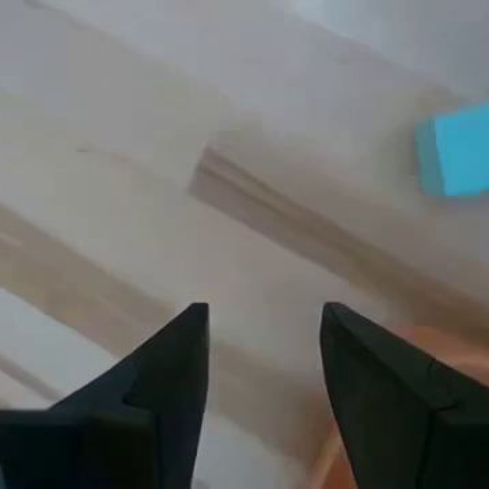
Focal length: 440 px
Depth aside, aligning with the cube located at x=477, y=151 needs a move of 75 millimeters to the right and 35 millimeters up.
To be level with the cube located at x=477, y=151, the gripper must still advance 56 millimeters.
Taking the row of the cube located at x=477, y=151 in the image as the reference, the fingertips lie below it.
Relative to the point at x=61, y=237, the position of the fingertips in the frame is lower.
